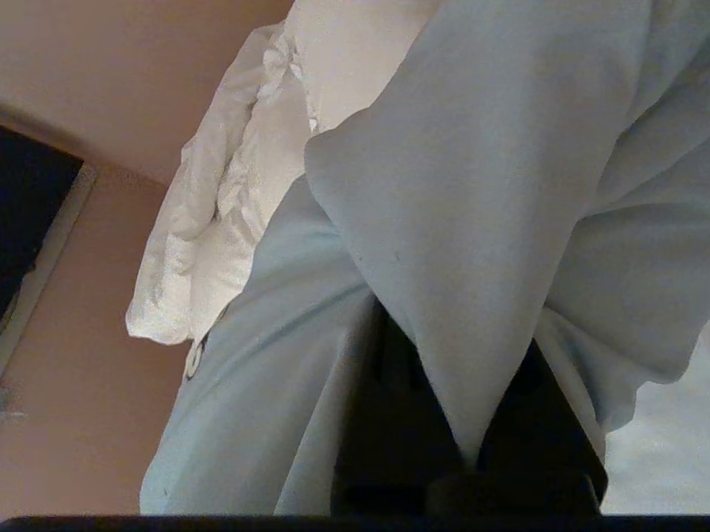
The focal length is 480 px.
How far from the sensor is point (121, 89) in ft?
7.255

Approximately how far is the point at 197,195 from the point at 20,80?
139.3 cm

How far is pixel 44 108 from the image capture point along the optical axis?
2299 millimetres

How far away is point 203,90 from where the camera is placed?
7.234ft

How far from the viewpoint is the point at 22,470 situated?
190.8 cm

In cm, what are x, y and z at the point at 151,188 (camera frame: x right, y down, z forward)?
(-108.7, -42.1, 268.8)

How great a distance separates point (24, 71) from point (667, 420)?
101.75 inches

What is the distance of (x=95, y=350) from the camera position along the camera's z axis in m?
2.213

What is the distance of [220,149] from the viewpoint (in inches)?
53.55

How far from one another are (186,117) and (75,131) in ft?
1.782

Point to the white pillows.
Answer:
(225,222)

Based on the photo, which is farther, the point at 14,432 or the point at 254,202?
the point at 14,432

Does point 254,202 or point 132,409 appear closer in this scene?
point 254,202

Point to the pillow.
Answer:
(490, 184)

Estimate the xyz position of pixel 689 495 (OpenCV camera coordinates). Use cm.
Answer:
(25.0, 17.2, 32.9)

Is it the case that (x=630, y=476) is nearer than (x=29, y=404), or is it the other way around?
(x=630, y=476)

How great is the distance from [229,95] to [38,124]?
1.510m

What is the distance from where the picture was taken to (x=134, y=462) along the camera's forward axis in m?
2.111

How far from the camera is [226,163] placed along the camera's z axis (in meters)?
1.374
